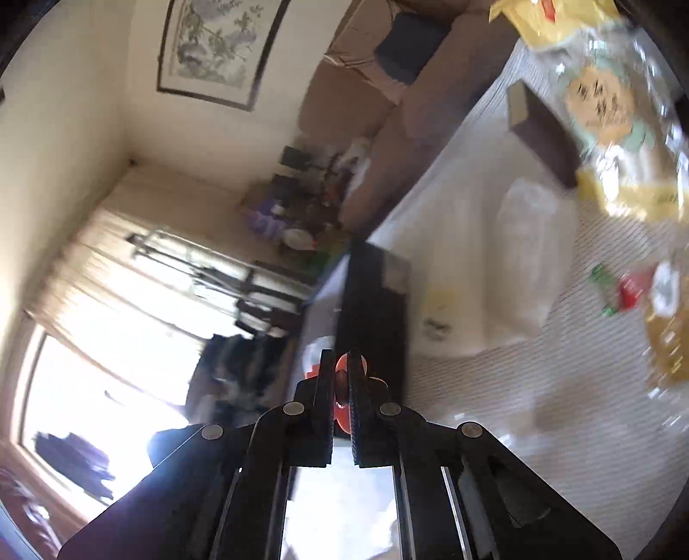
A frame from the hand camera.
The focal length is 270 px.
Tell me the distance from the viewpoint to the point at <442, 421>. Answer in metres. around 0.244 metres
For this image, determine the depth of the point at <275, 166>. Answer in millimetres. around 1953 millimetres
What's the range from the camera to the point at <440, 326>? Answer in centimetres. around 27.9 centimetres
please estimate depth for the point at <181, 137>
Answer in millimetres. around 1780 millimetres
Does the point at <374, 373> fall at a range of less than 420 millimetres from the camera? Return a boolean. true
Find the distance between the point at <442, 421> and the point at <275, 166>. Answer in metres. around 2.129 metres
